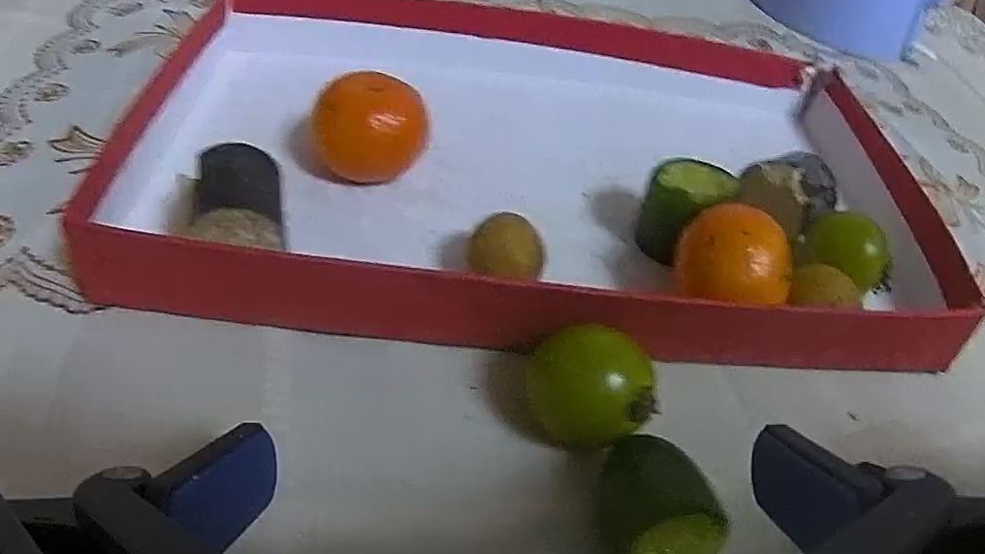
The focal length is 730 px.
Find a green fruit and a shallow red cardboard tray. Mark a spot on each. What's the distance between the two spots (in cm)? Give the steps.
Green fruit: at (586, 376), depth ≈ 17.8 cm
Shallow red cardboard tray: at (123, 267), depth ≈ 18.6 cm
Gap across the image ≈ 13.3 cm
Depth gap = 18.6 − 17.8 = 0.8 cm
Total distance = √(gap across the image² + depth gap²) = √(13.3² + 0.8²) = 13.3 cm
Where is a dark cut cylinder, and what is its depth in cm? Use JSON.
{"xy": [241, 175], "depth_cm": 20.4}
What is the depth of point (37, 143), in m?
0.252
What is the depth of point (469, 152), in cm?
29.1
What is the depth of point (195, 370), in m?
0.189
